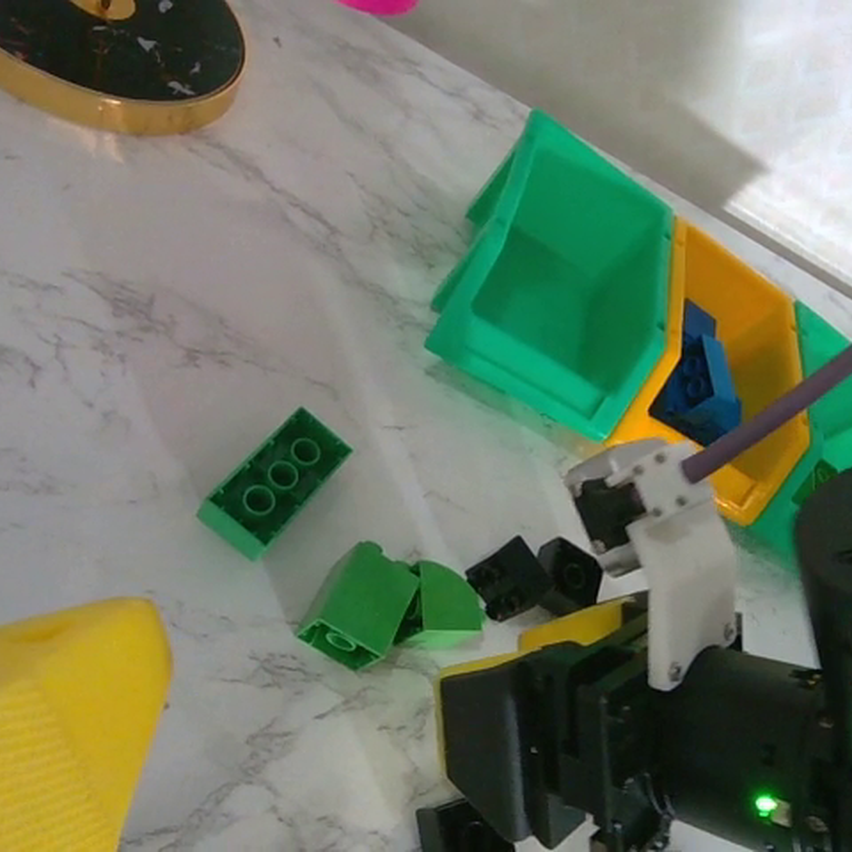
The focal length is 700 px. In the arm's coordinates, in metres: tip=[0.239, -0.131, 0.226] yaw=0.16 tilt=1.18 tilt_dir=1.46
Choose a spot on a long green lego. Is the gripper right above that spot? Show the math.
Long green lego: pixel (276, 481)
Spot straight below the gripper: (180, 779)
Gap right in the image ≈ 0.007 m
Gap up in the image ≈ 0.117 m
Image right, in the arm's axes = (cos(yaw), sin(yaw)) = (cos(0.16), sin(0.16)) = (0.987, 0.159)
Image up, in the arm's axes = (-sin(yaw), cos(yaw)) = (-0.159, 0.987)
Move = gap right * image right + gap up * image up = 0.007 * (0.987, 0.159) + 0.117 * (-0.159, 0.987) = (-0.012, 0.117) m
Target = tip + move = (0.239, -0.131) + (-0.012, 0.117) = (0.227, -0.014) m
Length of the move = sqrt((-0.012)^2 + 0.117^2) = 0.118 m
Lined up (within 0.02 m)? 0.118 >= 0.02, so no
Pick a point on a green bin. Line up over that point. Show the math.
Green bin: pixel (556, 293)
Spot straight below the gripper: (180, 779)
Gap right in the image ≈ 0.168 m
Gap up in the image ≈ 0.322 m
Image right, in the arm's axes = (cos(yaw), sin(yaw)) = (cos(0.16), sin(0.16)) = (0.987, 0.159)
Image up, in the arm's axes = (-sin(yaw), cos(yaw)) = (-0.159, 0.987)
Move = gap right * image right + gap up * image up = 0.168 * (0.987, 0.159) + 0.322 * (-0.159, 0.987) = (0.115, 0.345) m
Target = tip + move = (0.239, -0.131) + (0.115, 0.345) = (0.354, 0.214) m
Length of the move = sqrt(0.115^2 + 0.345^2) = 0.364 m
Lined up before moving (within 0.02 m)? 0.364 >= 0.02, so no
